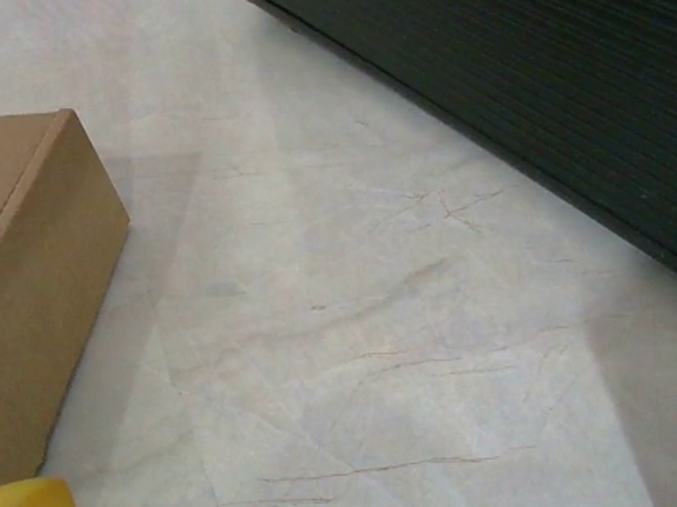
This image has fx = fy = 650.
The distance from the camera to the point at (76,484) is 182 mm.
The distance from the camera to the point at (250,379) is 196 mm.
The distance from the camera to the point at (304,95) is 292 mm.
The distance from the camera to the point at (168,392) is 198 mm.
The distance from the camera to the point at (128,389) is 201 mm.
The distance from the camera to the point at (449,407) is 180 mm.
